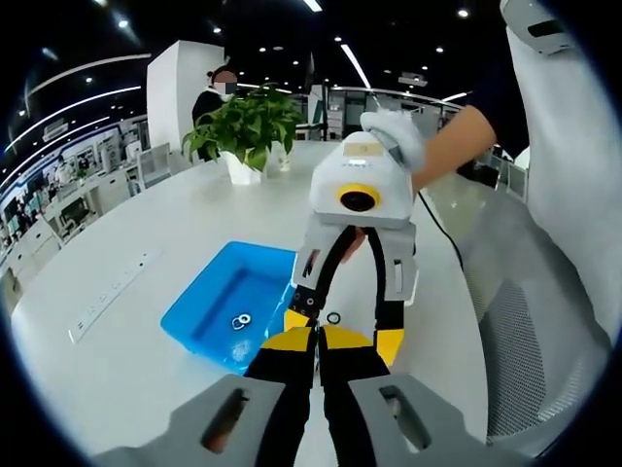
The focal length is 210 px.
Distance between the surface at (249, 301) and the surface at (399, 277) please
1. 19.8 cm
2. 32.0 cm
1. 19.8 cm
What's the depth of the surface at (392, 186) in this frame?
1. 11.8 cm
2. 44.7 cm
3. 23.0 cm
1. 11.8 cm
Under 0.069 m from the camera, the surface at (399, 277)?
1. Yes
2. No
2. No
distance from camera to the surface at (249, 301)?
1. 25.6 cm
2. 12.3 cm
1. 25.6 cm
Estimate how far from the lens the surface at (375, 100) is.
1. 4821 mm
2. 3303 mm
1. 4821 mm
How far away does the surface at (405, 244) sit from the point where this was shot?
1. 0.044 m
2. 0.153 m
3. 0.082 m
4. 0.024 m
2. 0.153 m
